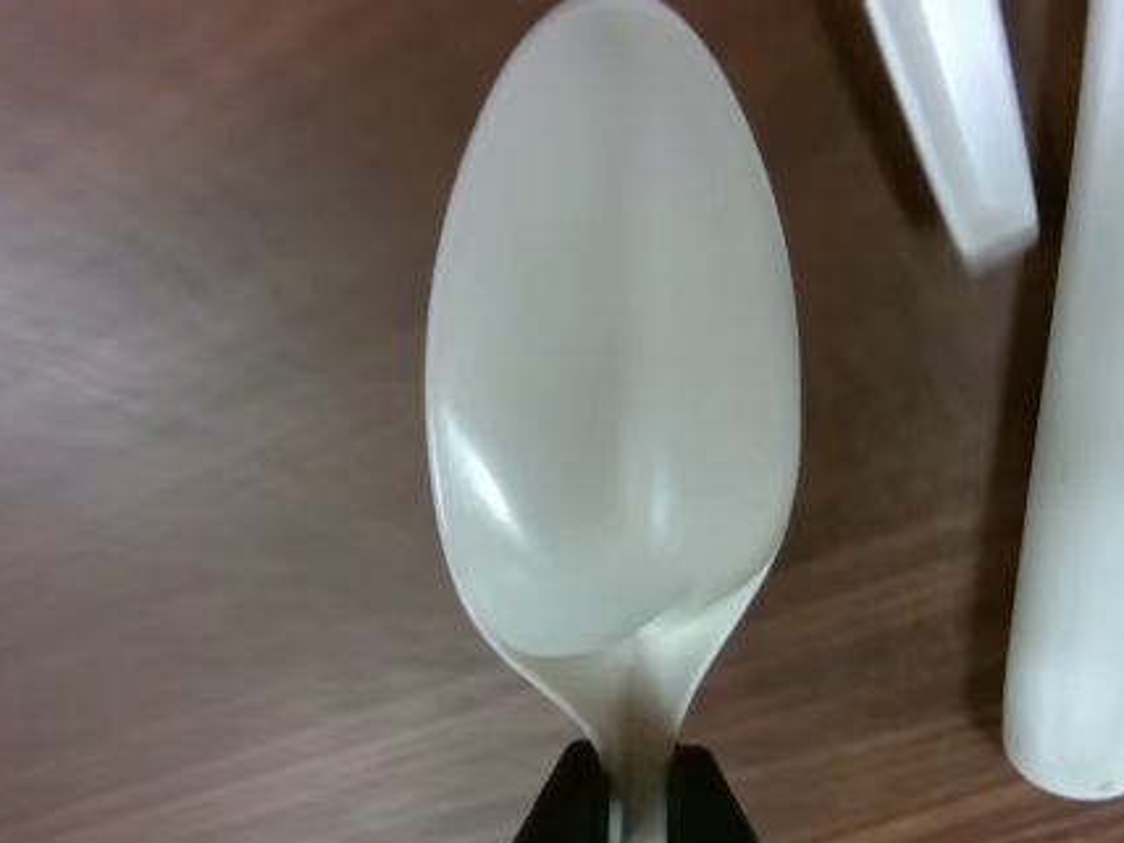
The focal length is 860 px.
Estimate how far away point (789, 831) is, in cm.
12.9
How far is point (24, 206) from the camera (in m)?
0.10
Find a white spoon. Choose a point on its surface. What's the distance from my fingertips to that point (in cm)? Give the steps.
Where the fingertips would meet: pixel (633, 783), depth ≈ 9.5 cm
White spoon: pixel (610, 311), depth ≈ 9.2 cm
Forward = object depth - fingertip depth = 9.2 - 9.5 = -0.3 cm
Right of the fingertips ≈ -0.2 cm
Down from the fingertips ≈ -5.2 cm
Total distance = √(forward² + right² + down²) = √((-0.3)² + (-0.2)² + (-5.2)²) = 5.2 cm
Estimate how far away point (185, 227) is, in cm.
9.5
